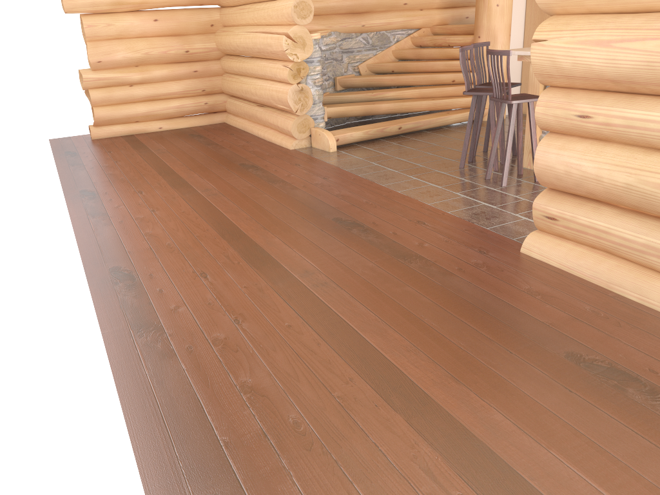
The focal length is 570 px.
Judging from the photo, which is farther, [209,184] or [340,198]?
[209,184]

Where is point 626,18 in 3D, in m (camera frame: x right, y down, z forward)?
(1.71, -1.32, 3.29)

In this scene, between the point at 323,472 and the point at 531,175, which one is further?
the point at 531,175

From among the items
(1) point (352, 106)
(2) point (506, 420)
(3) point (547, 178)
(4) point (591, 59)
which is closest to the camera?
(2) point (506, 420)

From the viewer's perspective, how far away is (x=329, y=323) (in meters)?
3.44

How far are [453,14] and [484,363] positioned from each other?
332 inches

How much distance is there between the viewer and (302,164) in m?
7.19

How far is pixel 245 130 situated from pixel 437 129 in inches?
125

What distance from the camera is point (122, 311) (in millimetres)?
3733

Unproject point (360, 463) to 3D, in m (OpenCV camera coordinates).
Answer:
(0.13, 0.89, 2.35)

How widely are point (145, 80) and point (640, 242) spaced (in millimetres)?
8538

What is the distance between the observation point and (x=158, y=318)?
3623 millimetres

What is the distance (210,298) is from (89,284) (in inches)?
39.4

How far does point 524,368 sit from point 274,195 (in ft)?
12.0

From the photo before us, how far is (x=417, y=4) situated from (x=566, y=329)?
25.4 feet

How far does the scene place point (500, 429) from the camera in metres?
2.49

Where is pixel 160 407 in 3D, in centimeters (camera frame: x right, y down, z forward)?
(-82, 77, 277)

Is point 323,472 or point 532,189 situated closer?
point 323,472

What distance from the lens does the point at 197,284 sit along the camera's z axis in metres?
4.06

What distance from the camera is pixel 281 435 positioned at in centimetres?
253

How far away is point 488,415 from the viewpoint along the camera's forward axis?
102 inches

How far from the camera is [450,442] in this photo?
2433 mm

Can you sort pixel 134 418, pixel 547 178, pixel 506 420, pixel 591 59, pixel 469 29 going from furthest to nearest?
pixel 469 29 → pixel 547 178 → pixel 591 59 → pixel 134 418 → pixel 506 420
